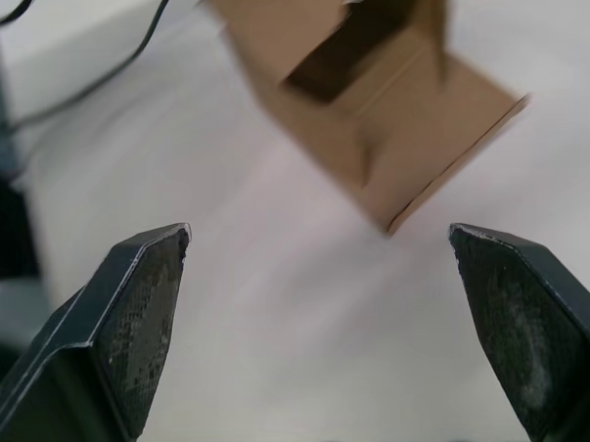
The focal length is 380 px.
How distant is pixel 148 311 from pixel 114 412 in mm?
18

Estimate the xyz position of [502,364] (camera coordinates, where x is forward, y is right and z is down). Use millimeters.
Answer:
(78, 42, 29)

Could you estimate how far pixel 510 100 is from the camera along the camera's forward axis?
22.6cm

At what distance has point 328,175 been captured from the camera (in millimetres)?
235

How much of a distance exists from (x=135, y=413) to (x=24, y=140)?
34.5cm

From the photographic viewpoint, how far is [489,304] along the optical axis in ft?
0.271

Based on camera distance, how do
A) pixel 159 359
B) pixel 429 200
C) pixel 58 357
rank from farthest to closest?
pixel 429 200, pixel 159 359, pixel 58 357

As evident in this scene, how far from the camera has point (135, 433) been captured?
0.225ft

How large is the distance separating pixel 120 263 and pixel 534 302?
2.91 inches

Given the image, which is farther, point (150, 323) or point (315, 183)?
point (315, 183)

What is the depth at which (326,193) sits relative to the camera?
0.758 ft

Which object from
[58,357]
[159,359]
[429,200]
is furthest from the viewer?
[429,200]

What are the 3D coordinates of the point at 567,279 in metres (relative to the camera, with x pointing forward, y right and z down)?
(0.065, 0.047, 0.010)

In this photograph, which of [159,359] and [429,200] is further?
[429,200]

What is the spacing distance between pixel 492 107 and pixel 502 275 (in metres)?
0.182

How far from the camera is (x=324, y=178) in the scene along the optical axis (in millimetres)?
237

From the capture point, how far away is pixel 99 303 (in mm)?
61

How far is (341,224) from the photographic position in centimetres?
21.8

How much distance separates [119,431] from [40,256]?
0.264m

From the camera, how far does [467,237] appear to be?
93 mm

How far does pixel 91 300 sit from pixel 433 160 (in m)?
0.194

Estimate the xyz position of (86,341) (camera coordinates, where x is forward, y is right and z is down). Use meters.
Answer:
(0.055, -0.030, 0.017)
